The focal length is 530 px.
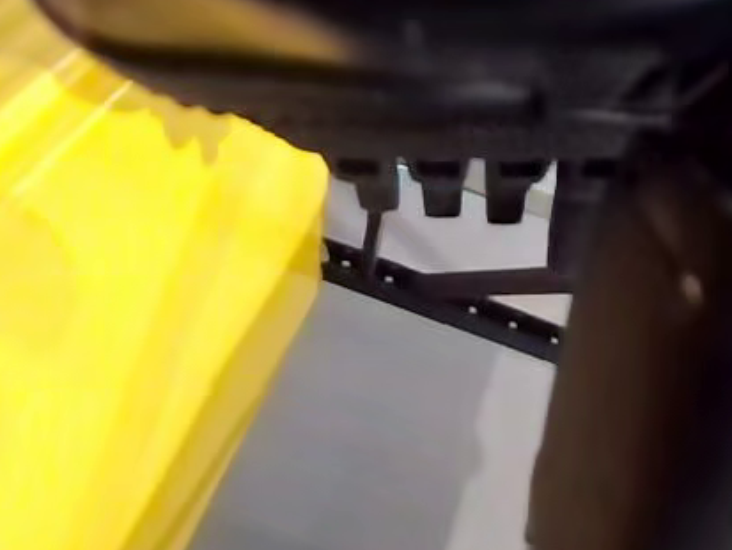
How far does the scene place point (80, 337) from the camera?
22.3cm

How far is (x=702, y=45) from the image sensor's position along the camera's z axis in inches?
1.65

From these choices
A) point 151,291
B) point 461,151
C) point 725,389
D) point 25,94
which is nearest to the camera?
point 725,389

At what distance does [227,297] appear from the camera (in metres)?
0.38

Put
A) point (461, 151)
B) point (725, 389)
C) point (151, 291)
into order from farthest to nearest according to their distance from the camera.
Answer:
1. point (151, 291)
2. point (461, 151)
3. point (725, 389)

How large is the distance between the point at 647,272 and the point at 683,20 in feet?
0.07

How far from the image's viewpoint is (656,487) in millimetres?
45

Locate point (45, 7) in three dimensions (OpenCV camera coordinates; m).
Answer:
(-0.031, -0.026, 0.059)

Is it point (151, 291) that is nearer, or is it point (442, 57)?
point (442, 57)

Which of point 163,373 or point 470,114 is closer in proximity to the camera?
point 470,114

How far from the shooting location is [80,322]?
219mm

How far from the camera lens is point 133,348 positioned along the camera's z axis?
0.888 feet

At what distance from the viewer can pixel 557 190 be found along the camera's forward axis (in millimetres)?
98

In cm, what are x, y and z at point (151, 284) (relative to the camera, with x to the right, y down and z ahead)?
(-9.5, 0.5, 26.3)

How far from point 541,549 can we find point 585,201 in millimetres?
60

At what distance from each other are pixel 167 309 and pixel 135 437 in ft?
0.25

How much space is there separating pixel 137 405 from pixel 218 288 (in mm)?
85

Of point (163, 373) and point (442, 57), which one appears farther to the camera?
point (163, 373)

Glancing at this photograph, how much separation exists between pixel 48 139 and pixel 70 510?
18.4 centimetres

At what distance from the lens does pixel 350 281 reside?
664 millimetres

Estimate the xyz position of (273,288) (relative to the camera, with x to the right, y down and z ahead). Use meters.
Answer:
(-0.078, 0.012, 0.489)

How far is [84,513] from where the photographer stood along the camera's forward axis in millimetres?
289
